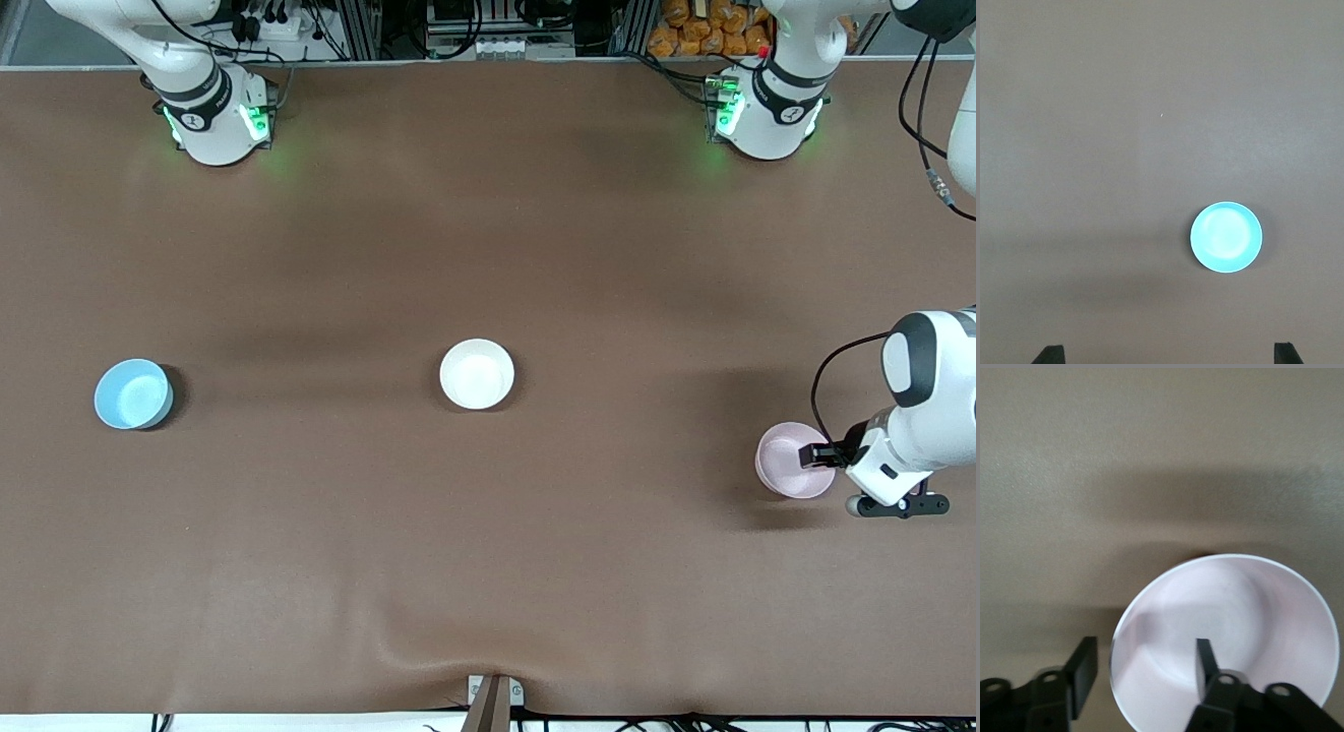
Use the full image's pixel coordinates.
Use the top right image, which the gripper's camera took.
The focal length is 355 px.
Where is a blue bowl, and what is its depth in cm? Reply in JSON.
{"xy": [1226, 237], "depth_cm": 62.9}
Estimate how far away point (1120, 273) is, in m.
0.649
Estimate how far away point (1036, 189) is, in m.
0.635
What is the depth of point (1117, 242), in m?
0.643
